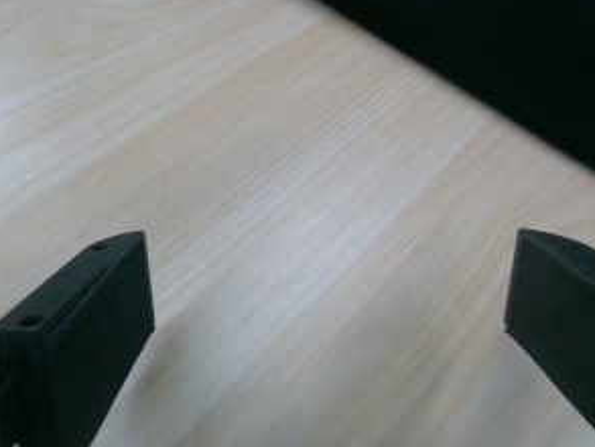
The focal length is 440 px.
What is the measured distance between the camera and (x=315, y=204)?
142 millimetres

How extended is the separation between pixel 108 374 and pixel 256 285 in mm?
56

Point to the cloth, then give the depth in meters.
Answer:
(555, 66), 0.181 meters

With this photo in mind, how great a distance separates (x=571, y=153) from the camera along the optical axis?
0.162 m

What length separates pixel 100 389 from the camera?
0.073 m

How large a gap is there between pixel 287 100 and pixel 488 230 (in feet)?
0.276

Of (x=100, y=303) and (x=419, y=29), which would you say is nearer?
(x=100, y=303)

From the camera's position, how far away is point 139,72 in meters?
0.166

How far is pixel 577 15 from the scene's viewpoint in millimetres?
198

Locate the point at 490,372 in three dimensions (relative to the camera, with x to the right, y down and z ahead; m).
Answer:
(0.052, 0.040, 0.118)

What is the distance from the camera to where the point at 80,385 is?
6.7 centimetres

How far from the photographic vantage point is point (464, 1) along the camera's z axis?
0.649 ft

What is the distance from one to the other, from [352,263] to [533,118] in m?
0.096

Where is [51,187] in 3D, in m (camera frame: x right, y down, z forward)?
(-0.077, -0.011, 0.137)

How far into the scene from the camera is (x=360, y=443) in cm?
10.7

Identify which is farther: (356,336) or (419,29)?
(419,29)

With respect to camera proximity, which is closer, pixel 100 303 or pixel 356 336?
pixel 100 303

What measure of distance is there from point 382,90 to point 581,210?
3.22 inches
